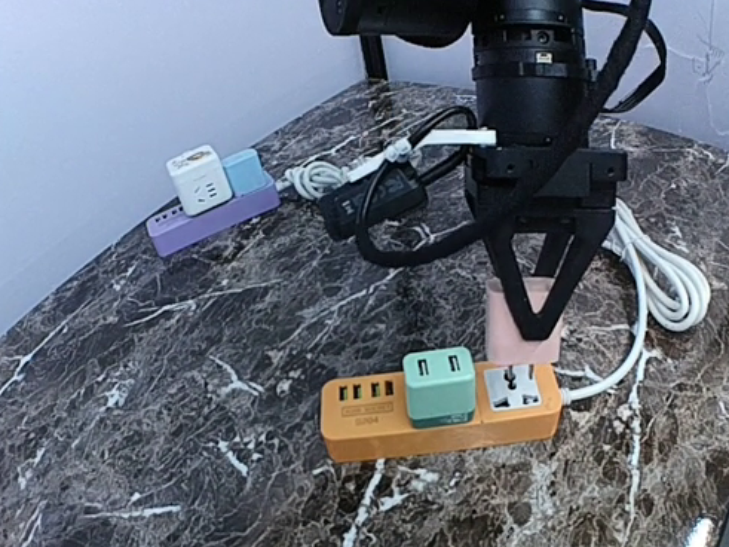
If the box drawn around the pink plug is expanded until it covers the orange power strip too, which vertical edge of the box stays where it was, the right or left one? right
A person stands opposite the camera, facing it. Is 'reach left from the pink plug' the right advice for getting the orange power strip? no
